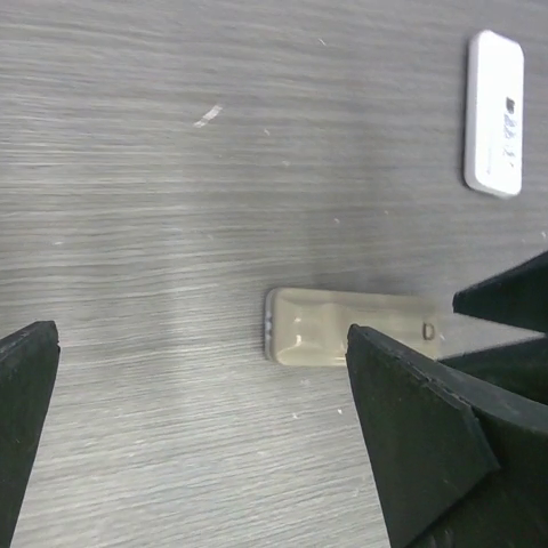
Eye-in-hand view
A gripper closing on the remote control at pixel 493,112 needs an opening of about 4.5 centimeters.
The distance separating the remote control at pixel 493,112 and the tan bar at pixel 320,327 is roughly 23.6 centimeters.
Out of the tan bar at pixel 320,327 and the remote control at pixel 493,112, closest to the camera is the tan bar.
